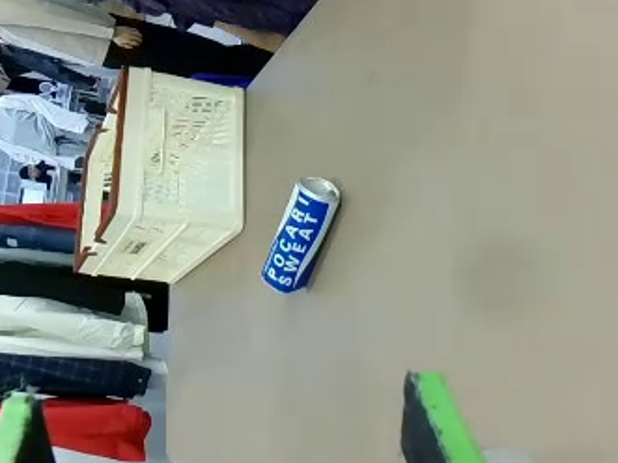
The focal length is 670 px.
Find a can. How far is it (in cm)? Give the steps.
Pixel: (312, 204)
Endpoints: (279, 225), (322, 243)
Apparent span = sqrt((322 - 279)**2 + (243 - 225)**2) = 47 px
Real span ~ 5.2 cm
Depth = focal length * real span / apparent span = 670 * 5.2 / 47 = 74.1 cm
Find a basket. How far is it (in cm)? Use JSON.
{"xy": [163, 172], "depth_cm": 99.8}
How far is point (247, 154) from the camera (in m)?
1.056
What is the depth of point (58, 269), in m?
2.270
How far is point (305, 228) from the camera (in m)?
0.742
